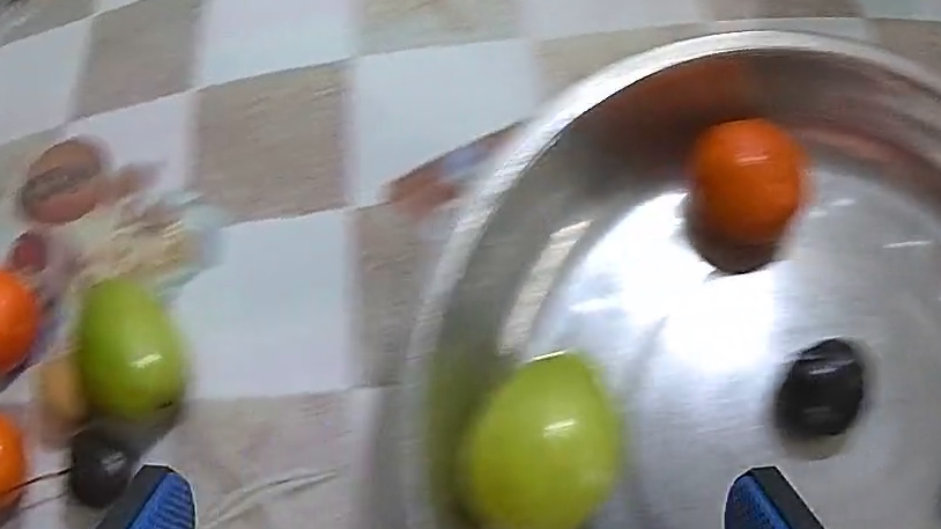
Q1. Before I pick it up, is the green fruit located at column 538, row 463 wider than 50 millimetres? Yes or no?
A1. no

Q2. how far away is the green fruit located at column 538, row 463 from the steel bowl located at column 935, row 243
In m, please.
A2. approximately 0.15 metres

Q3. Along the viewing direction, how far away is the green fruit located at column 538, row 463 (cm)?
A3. approximately 16 centimetres

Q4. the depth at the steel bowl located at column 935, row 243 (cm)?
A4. approximately 19 centimetres

